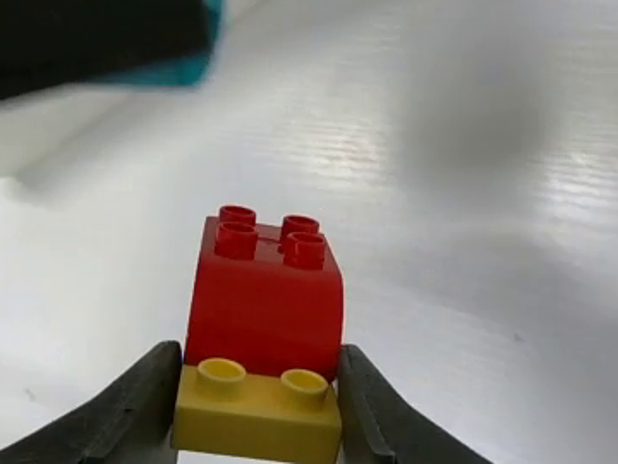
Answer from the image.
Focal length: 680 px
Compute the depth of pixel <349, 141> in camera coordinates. ~0.294 metres
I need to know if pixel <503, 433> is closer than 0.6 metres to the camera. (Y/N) Y
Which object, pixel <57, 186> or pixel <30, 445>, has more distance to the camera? pixel <57, 186>
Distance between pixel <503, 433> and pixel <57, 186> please ~0.281 metres
